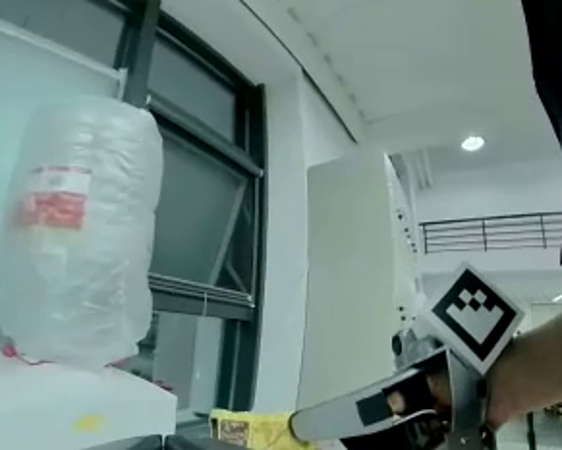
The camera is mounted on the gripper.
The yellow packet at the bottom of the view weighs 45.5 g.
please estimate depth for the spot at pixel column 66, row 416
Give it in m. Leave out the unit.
0.25
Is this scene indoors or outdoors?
Indoors
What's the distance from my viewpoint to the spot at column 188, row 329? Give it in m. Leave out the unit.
1.87
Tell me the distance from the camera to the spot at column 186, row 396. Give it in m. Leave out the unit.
1.75
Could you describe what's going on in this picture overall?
This is a tilted view of a bright room with white walls, dark-framed windows and a ceiling light. A large translucent, plastic-wrapped object with a red and white label stands on a white surface at the left. At the lower right, an arm is next to a gripper-like device with a black and white marker, near a yellow packet.
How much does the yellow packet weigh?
45.5 g
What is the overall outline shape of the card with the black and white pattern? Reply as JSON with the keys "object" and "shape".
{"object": "patterned card", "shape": "square"}
